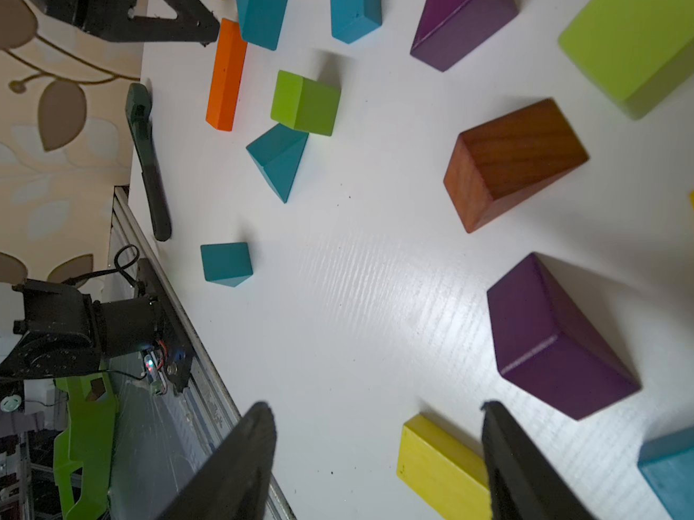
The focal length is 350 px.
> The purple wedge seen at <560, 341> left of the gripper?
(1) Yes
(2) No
(2) No
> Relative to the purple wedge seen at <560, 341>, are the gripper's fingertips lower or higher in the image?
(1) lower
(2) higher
(1) lower
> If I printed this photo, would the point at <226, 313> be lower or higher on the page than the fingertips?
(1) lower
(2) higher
(2) higher
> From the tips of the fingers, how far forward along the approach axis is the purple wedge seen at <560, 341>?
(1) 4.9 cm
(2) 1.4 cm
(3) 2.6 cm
(3) 2.6 cm
